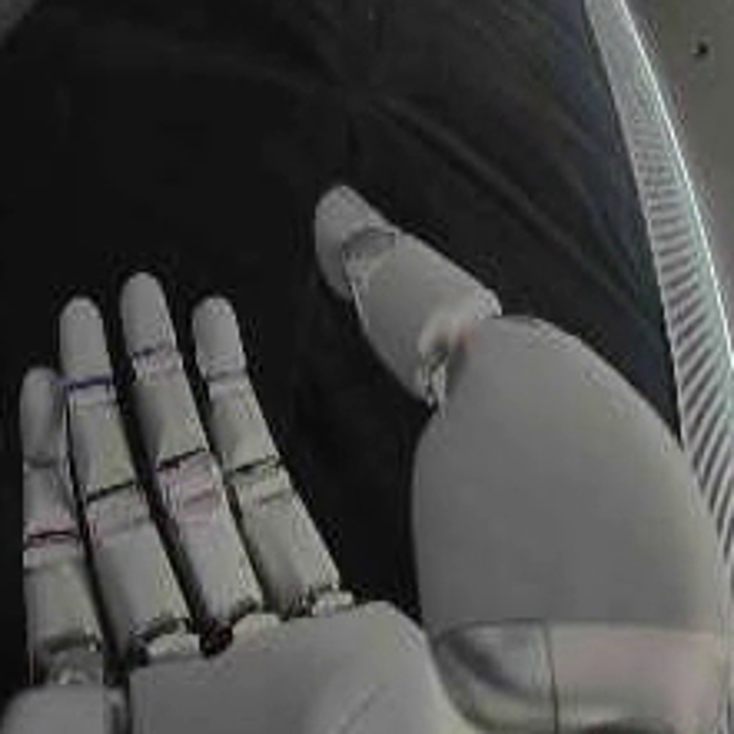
Given the surface at (469, 58) and the surface at (672, 11), return the one farther from the camera.
Answer:
surface at (672, 11)
distance camera the surface at (509, 107)
Give it in meters. Just the number.
Answer:
1.28
What's the distance to the surface at (725, 283) from the camera position in meters? Just the number.
Answer:
1.32
I'm checking: the surface at (629, 267) further than 3 m from the camera? True or false?
Answer:
false
The surface at (576, 194) — depth in meters? Just the number.
Answer:
1.39
What's the camera's distance to the surface at (645, 330) in meters? Just the number.
Answer:
1.44
